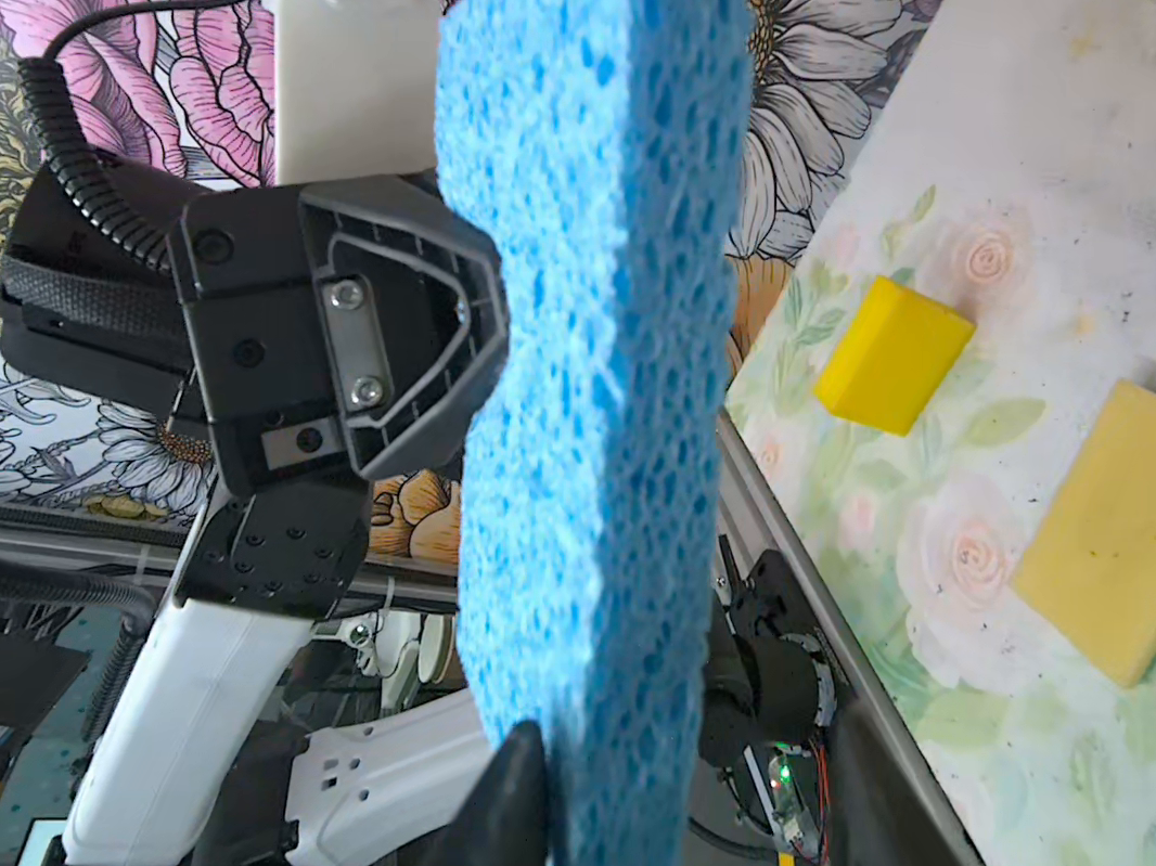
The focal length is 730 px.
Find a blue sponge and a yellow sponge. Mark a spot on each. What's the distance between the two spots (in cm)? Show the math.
Blue sponge: pixel (594, 50), depth ≈ 7.9 cm
Yellow sponge: pixel (906, 339), depth ≈ 44.9 cm
Gap across the image ≈ 14.8 cm
Depth gap = 44.9 − 7.9 = 37.0 cm
Total distance = √(gap across the image² + depth gap²) = √(14.8² + 37.0²) = 39.9 cm
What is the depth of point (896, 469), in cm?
49.0
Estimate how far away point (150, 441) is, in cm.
60.6
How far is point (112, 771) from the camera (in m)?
0.314
